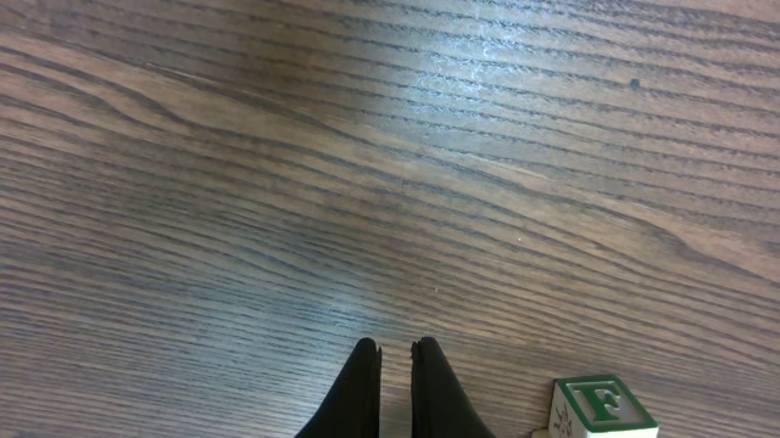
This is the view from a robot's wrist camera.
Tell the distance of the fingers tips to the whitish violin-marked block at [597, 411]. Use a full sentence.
The distance separating the whitish violin-marked block at [597, 411] from the fingertips is 11.9cm.
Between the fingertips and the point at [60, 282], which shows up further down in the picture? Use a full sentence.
The fingertips are further down in the picture.
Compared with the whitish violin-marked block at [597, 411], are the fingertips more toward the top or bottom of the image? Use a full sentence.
The fingertips are closer to the top edge than the whitish violin-marked block at [597, 411].
